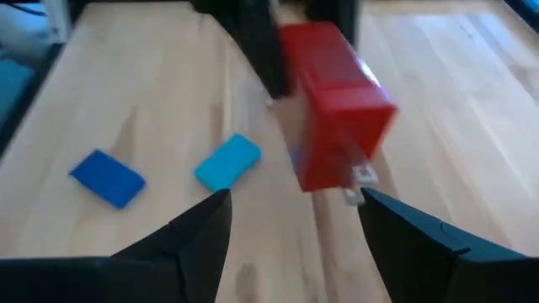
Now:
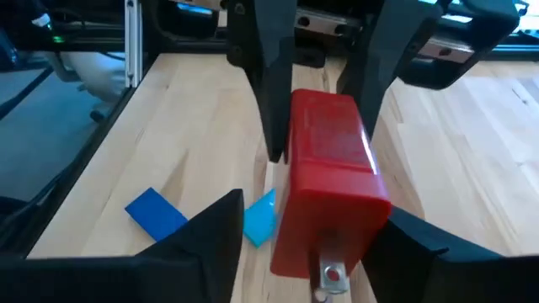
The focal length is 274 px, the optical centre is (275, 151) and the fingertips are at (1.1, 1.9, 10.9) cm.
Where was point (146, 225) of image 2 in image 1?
[96, 187]
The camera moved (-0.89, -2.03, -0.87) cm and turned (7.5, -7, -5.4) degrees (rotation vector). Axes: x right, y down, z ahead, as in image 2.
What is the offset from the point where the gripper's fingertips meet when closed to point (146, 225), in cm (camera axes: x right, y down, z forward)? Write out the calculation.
Same point in image 1: (96, 187)
Lens distortion: small
Without the rotation = (96, 187) rotated by (-7.5, 7, 5.4) degrees = (133, 206)
Disparity in y = 206 - 225 = -19 px
Pixels from centre = 206 - 151 = 55 px
Depth = (focal length * move down - pixels from centre * move ahead) / disparity = (274 * (-2.03) - 55 * (-0.87)) / (-19) = (-556.22 - (-47.85)) / (-19) = -508.37 / (-19) = 26.8 cm
Right of the camera = (x - centre x) * depth / focal length = (146 - 275) * 26.8 / 274 = -12.6 cm
Down from the camera = (y - centre y) * depth / focal length = (225 - 151) * 26.8 / 274 = 7.2 cm
Offset = (right, down, depth) - fingertips = (-12.6, 7.2, 26.8) - (1.1, 1.9, 10.9) = (-13.7, 5.3, 15.9) cm
Between the fingers? no
